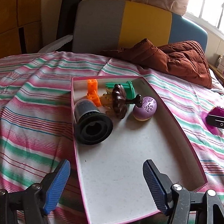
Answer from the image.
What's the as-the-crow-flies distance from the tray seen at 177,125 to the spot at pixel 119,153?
12.6 cm.
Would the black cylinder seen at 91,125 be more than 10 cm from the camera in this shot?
Yes.
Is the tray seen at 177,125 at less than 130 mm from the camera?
No.
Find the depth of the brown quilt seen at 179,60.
46.4 cm.
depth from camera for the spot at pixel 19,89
27.1 cm.
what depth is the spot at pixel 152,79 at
38.8 cm.
